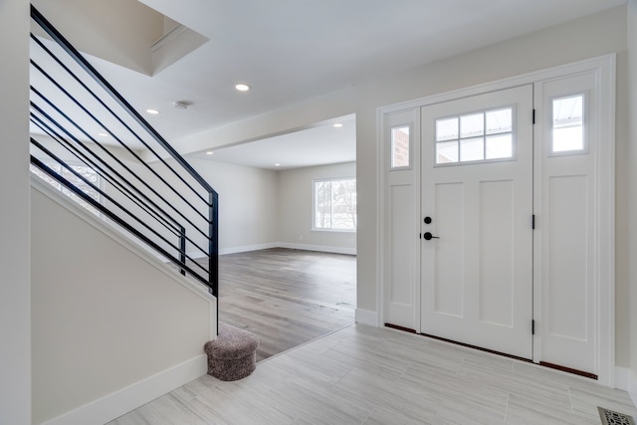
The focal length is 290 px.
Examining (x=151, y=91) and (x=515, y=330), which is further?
(x=151, y=91)

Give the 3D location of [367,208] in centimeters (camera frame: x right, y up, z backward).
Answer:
(52, 4, -304)

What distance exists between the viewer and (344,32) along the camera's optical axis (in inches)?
85.2

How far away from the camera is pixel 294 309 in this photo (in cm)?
351

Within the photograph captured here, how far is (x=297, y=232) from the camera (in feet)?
29.6

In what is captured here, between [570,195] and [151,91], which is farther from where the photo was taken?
[151,91]

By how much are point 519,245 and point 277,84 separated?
2712 mm

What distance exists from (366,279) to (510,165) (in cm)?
166

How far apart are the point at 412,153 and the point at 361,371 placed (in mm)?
1981

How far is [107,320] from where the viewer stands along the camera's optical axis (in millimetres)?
1627

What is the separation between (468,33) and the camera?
2191 millimetres

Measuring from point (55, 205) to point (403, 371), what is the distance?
7.89 feet

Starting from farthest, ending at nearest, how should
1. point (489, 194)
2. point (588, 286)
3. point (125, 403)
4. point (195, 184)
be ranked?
point (195, 184) > point (489, 194) > point (588, 286) > point (125, 403)

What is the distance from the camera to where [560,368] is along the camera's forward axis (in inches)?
82.5

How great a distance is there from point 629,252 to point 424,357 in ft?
5.13

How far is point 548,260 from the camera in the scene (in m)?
2.16

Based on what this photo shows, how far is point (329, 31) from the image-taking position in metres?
2.15

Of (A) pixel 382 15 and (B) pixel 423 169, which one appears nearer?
(A) pixel 382 15

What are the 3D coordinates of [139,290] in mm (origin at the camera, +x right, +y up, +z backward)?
(-1104, -480, -1764)

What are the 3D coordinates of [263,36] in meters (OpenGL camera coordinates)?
(-0.43, 1.37, -2.21)

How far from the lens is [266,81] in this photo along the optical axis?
2955 mm

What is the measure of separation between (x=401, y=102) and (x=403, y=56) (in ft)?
1.40

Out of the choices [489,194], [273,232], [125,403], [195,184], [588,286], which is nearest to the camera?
[125,403]
